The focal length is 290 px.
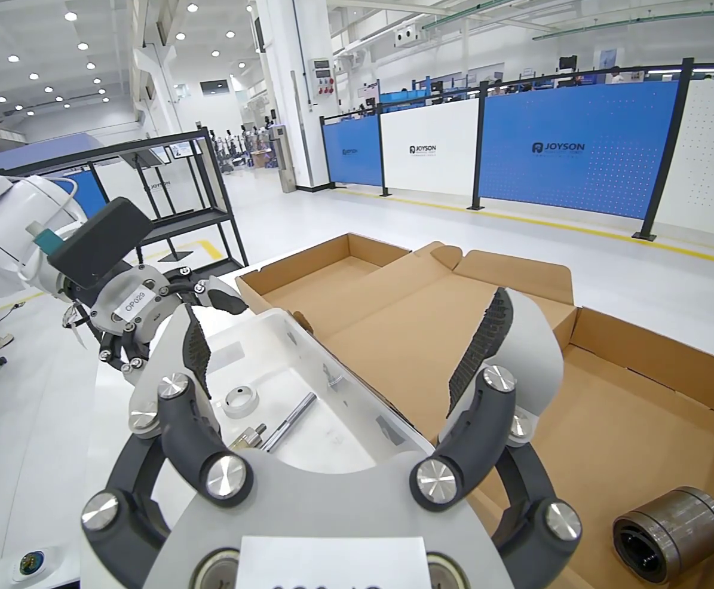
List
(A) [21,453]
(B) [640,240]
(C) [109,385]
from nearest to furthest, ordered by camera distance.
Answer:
(C) [109,385] → (A) [21,453] → (B) [640,240]

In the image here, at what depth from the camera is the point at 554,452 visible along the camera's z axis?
307 mm

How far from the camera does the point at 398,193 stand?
4.09 metres

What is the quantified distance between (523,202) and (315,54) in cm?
332.6

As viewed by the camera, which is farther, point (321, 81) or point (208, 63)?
point (208, 63)

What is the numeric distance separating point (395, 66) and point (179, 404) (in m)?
6.46

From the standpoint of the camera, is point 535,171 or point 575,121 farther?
point 535,171

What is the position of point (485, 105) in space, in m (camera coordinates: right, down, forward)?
(1.205, -1.777, 2.717)

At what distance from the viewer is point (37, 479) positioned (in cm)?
109.3

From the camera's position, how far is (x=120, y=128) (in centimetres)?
506.0

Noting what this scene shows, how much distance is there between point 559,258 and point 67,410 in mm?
3114

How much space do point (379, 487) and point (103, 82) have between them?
7.68 meters

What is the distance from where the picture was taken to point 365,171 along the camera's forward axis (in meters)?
4.23

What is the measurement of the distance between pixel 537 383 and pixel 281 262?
2.062 feet

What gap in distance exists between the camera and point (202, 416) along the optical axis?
0.08 metres

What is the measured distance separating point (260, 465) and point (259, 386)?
40.3 centimetres

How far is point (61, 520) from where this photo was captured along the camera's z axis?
954 mm

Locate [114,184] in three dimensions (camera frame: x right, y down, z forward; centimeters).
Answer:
(-121.1, -53.5, 135.6)

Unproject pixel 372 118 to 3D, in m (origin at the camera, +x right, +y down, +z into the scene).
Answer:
(0.167, -2.264, 3.749)

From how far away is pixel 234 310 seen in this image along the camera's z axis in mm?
315

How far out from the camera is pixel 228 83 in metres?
5.09

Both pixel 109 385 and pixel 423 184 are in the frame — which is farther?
pixel 423 184

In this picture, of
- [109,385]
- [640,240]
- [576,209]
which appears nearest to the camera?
[109,385]
